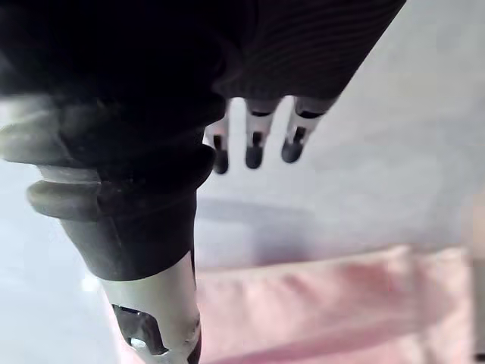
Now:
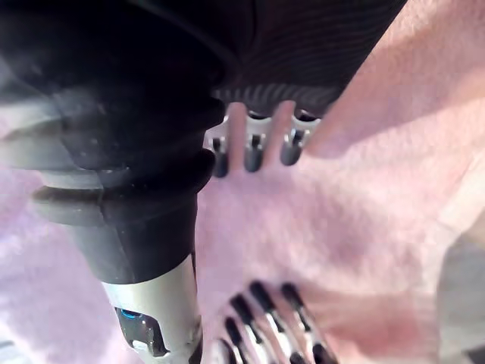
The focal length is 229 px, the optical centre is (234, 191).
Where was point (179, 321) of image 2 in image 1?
on the gripper
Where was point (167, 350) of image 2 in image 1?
on the gripper
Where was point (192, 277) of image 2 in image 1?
on the gripper
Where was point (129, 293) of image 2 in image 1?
on the gripper
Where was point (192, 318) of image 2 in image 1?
on the gripper
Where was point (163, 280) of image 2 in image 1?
on the gripper
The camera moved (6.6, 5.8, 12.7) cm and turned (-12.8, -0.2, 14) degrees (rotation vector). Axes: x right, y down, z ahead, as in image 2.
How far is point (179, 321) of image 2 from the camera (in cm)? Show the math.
In image 1: it moves with the camera, so can't triangulate
Depth by eye ≈ 9.8 cm
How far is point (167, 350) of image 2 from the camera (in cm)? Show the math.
In image 1: it moves with the camera, so can't triangulate
Depth by eye ≈ 9.7 cm
